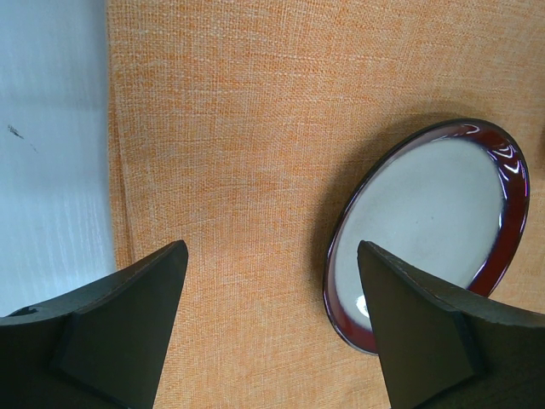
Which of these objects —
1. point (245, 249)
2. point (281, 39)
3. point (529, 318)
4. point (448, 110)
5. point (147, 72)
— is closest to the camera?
point (529, 318)

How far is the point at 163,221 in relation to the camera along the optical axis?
0.187 metres

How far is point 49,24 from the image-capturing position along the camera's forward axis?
0.485 feet

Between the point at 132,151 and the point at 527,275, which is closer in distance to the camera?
the point at 132,151

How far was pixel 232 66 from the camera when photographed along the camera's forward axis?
0.170 metres

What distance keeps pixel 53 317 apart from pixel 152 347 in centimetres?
4.9

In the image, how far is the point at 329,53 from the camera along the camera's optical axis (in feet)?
0.626

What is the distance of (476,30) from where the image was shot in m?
0.222

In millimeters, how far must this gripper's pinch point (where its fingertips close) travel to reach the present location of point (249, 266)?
80

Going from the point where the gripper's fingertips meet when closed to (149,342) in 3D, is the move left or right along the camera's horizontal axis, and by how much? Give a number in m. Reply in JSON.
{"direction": "left", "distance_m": 0.038}

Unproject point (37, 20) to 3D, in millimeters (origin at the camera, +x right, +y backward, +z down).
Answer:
(-105, -146, -84)

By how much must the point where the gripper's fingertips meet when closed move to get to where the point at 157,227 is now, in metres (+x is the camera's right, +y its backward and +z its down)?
(-0.064, -0.037, -0.008)

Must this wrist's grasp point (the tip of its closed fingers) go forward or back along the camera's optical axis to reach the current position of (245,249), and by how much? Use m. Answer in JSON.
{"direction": "forward", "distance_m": 0.070}

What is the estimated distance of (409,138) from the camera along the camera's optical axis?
0.214 m

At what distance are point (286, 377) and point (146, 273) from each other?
0.212m

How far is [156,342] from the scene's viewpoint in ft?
0.369

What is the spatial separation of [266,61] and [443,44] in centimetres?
12.6

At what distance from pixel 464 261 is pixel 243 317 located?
8.21 inches

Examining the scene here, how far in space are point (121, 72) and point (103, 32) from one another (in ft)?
0.085

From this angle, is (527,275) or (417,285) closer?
(417,285)

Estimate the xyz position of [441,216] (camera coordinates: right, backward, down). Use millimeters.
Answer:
(137, -273, 5)

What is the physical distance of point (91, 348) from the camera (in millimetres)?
74

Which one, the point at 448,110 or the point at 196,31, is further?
the point at 448,110

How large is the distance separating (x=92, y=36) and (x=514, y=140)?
0.314 metres

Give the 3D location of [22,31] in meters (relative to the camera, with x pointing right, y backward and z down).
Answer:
(-0.111, -0.146, -0.078)

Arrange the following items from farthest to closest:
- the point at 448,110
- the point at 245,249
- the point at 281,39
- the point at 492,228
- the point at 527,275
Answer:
the point at 527,275 → the point at 492,228 → the point at 448,110 → the point at 245,249 → the point at 281,39

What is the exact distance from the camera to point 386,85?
8.47 inches
